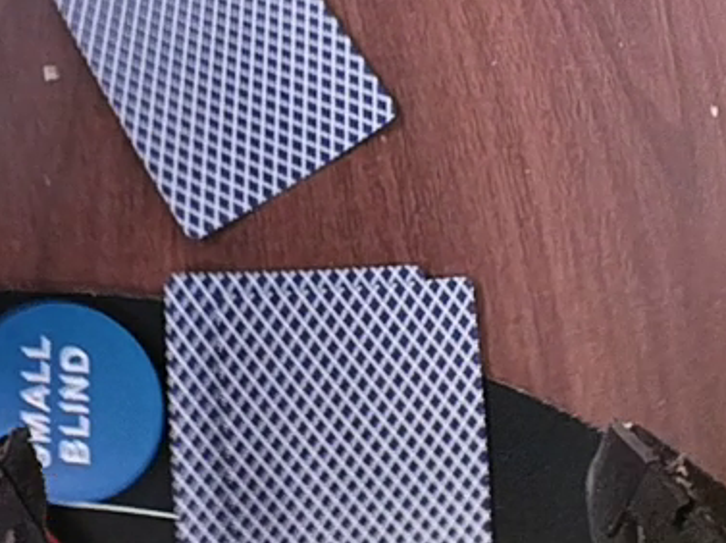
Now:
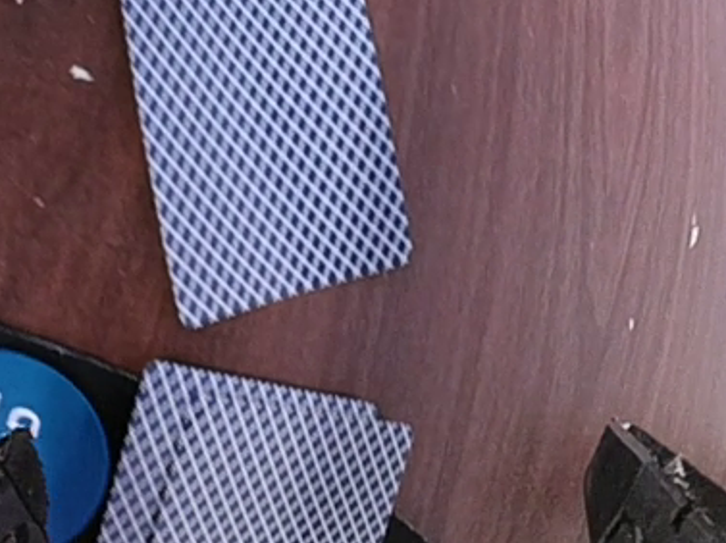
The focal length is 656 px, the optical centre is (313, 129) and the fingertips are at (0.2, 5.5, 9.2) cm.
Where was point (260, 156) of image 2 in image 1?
[217, 78]
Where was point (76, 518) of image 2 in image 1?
[142, 446]
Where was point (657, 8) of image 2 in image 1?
out of view
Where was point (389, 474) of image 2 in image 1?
[461, 333]
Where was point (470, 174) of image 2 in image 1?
[440, 21]
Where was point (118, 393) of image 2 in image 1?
[151, 315]
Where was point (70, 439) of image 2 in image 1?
[119, 367]
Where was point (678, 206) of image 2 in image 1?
out of view
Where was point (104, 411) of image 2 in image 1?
[142, 334]
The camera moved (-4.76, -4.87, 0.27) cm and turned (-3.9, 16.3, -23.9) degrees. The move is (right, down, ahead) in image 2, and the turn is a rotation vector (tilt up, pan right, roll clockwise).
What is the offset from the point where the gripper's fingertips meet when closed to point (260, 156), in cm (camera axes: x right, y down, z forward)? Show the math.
Same point in image 1: (217, 78)
Lens distortion: small
With the camera's turn undone = (217, 78) rotated by (3.9, -16.3, 23.9) degrees = (59, -51)
Parallax in y = -51 - 156 = -207 px
Pixels from centre = -51 - 129 = -180 px
Depth = (focal length × move down - pixels from centre × move ahead) / parallax = (656 × (-4.87) - (-180) × 0.27) / (-207) = (-3194.72 - (-48.6)) / (-207) = -3146.12 / (-207) = 15.2 cm
Right of the camera = (x - centre x) × depth / focal length = (260 - 313) × 15.2 / 656 = -1.2 cm
Down from the camera = (y - centre y) × depth / focal length = (156 - 129) × 15.2 / 656 = 0.6 cm
From the fingertips = (right, down, depth) - fingertips = (-1.2, 0.6, 15.2) - (0.2, 5.5, 9.2) = (-1.4, -4.9, 6.0) cm
Is that point where the fingertips would close? no
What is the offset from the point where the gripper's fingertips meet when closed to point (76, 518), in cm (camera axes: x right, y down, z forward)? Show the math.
Same point in image 1: (142, 446)
Lens distortion: large, but it mostly cancels out here
With the camera's turn undone = (142, 446) rotated by (3.9, -16.3, 23.9) degrees = (-193, 289)
Parallax in x = -193 - 76 = -269 px
Pixels from centre = -193 - 313 = -506 px
Depth = (focal length × move right - pixels from centre × move ahead) / parallax = (656 × (-4.76) - (-506) × 0.27) / (-269) = (-3122.56 - (-136.62)) / (-269) = -2985.94 / (-269) = 11.1 cm
Right of the camera ≈ -4.8 cm
Down from the camera ≈ 7.9 cm
From the fingertips = (right, down, depth) - fingertips = (-4.8, 7.9, 11.1) - (0.2, 5.5, 9.2) = (-5.0, 2.4, 1.9) cm
Is that point where the fingertips would close? no
